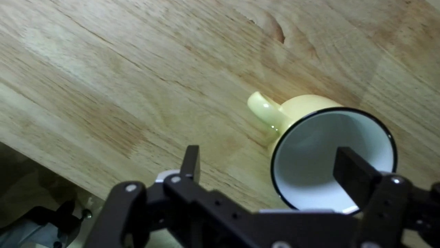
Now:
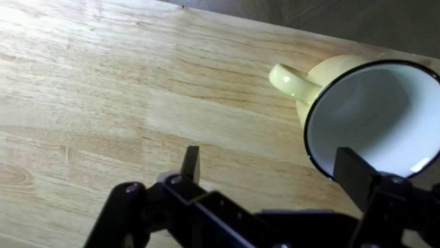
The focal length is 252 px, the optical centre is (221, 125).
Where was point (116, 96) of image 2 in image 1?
out of view
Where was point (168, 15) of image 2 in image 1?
out of view
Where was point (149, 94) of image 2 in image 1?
out of view
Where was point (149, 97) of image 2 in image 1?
out of view
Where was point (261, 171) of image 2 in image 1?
out of view
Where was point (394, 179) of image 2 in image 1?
on the gripper
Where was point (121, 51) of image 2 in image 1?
out of view
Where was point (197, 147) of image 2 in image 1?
on the gripper
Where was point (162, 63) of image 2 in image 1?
out of view
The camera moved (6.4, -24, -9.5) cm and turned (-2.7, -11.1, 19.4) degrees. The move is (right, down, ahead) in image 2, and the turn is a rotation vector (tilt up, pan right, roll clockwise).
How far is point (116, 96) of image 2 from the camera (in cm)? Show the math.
Match in image 1: out of view, so can't triangulate
Estimated depth ≈ 28.6 cm
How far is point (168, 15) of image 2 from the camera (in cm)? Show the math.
Match in image 1: out of view, so can't triangulate
Estimated depth ≈ 24.6 cm
